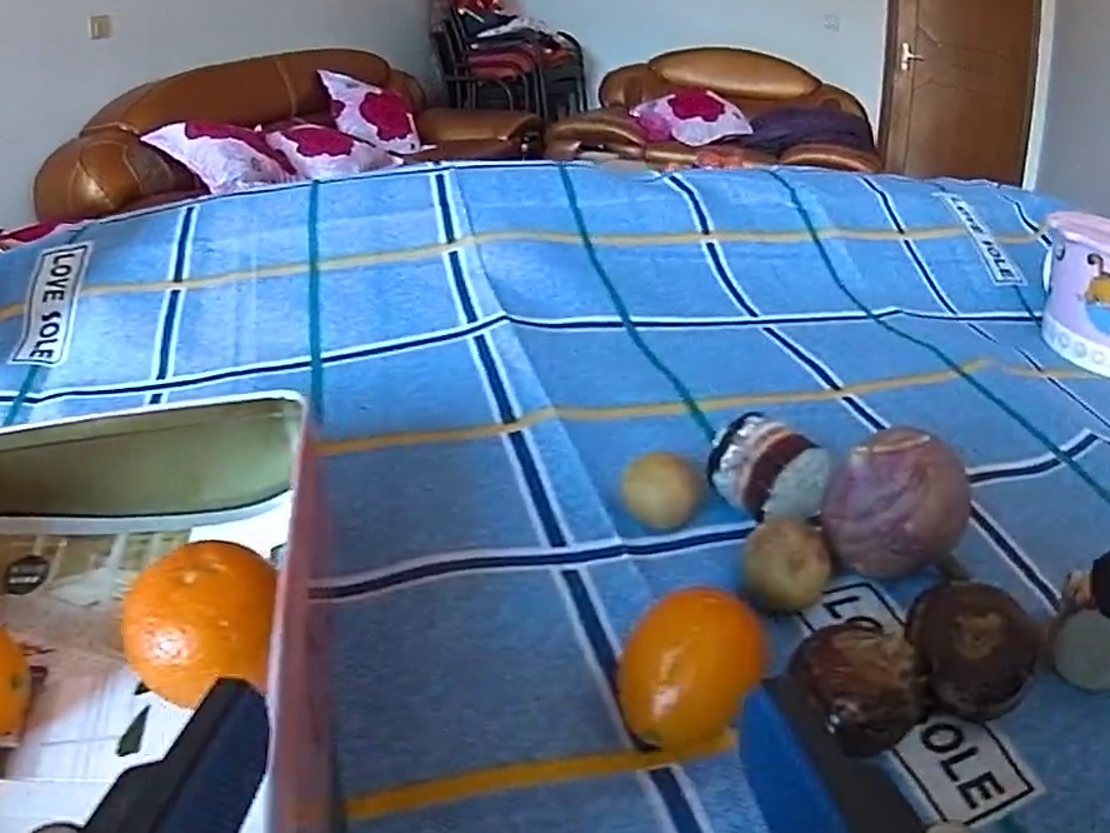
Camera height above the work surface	15.4 cm
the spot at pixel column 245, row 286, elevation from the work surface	2.1 cm
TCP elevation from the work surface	5.0 cm
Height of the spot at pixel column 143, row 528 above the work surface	0.0 cm
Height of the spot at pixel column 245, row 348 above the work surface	0.0 cm
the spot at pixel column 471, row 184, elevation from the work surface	5.1 cm
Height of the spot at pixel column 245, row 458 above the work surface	2.2 cm
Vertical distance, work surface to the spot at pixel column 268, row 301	1.6 cm
